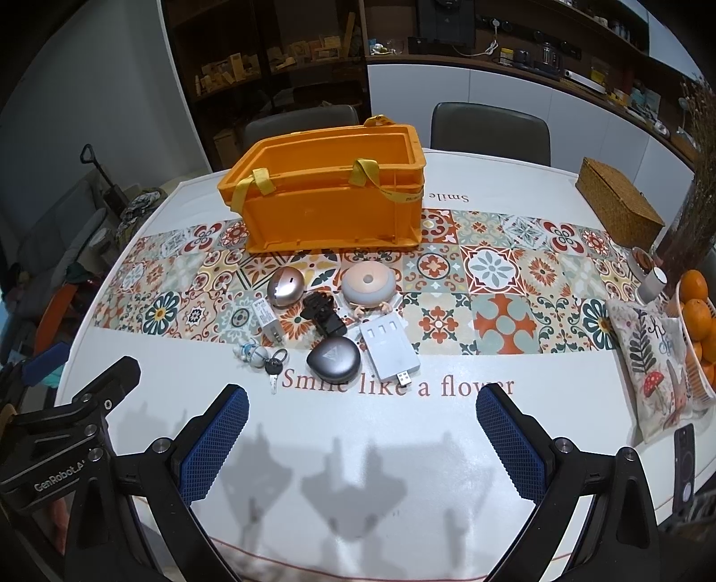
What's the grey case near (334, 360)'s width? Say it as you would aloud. five centimetres
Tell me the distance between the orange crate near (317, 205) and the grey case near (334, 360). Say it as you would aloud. twenty-one centimetres
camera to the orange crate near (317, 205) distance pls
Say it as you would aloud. thirty-six centimetres
